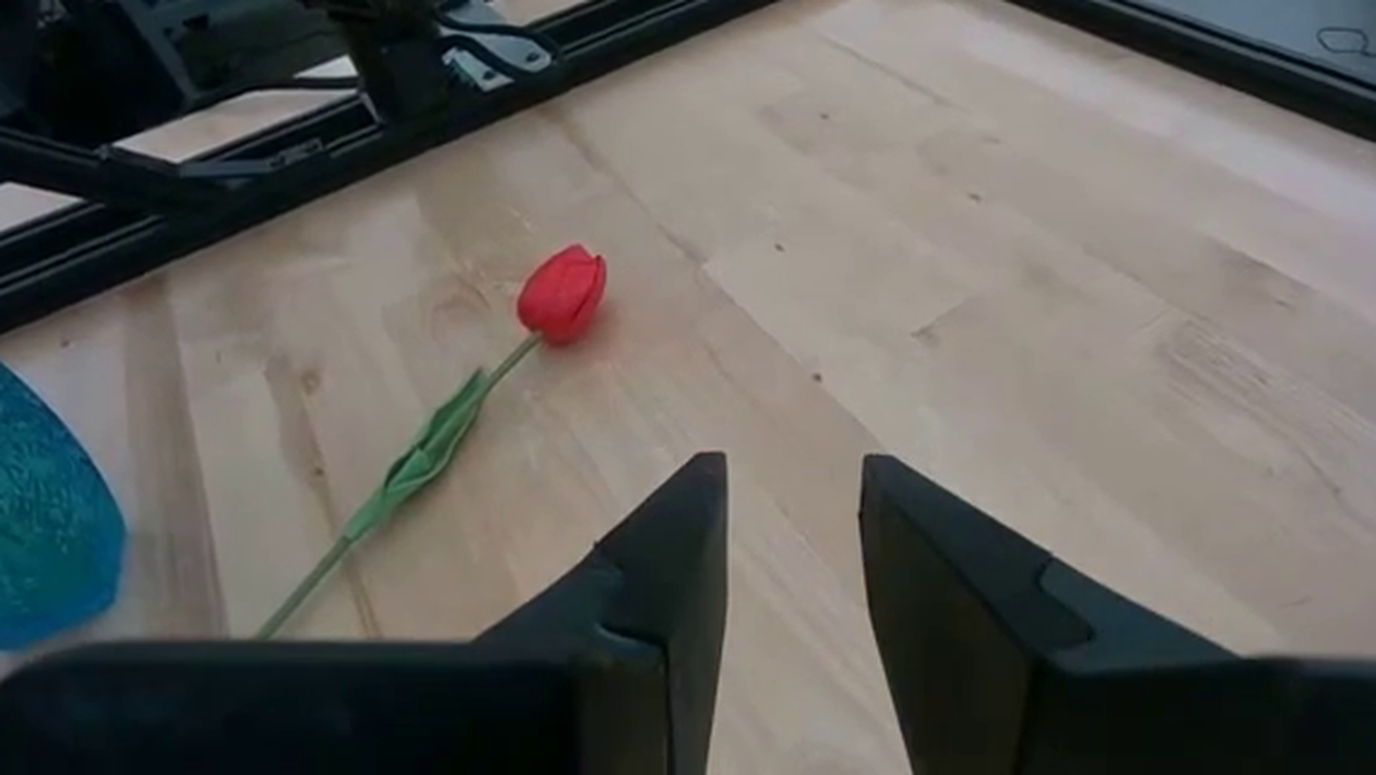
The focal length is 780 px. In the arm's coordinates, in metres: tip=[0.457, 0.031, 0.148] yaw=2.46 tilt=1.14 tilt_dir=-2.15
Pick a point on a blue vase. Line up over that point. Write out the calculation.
Blue vase: at (10, 521)
Spot straight below the gripper: below the picture
Gap right in the picture ≈ -0.269 m
Gap up in the picture ≈ 0.071 m
Picture right, in the arm's axes = (cos(yaw), sin(yaw)) = (cos(2.46), sin(2.46)) = (-0.777, 0.630)
Picture up, in the arm's axes = (-sin(yaw), cos(yaw)) = (-0.630, -0.777)
Move = gap right × picture right + gap up × picture up = -0.269 × (-0.777, 0.630) + 0.071 × (-0.630, -0.777) = (0.164, -0.225) m
Goal = tip + move = (0.457, 0.031) + (0.164, -0.225) = (0.621, -0.194) m
Distance to move = √(0.164² + (-0.225)²) = 0.278 m
Lined up before the move (within 0.02 m)? 0.278 ≥ 0.02, so no
